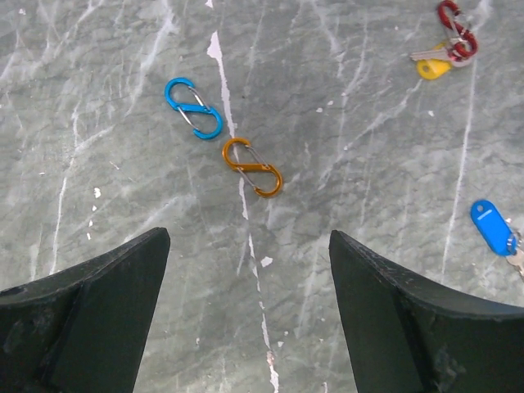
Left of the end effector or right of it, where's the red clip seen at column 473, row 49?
right

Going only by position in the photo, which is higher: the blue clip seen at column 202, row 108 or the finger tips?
the blue clip seen at column 202, row 108

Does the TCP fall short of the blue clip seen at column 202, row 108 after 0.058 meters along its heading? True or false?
true

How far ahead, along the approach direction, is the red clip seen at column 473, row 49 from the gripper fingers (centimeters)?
about 18.1 centimeters

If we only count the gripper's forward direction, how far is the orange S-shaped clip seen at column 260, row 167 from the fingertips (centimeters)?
about 8.6 centimeters

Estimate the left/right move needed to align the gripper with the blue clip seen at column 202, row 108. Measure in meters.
left by 0.045 meters

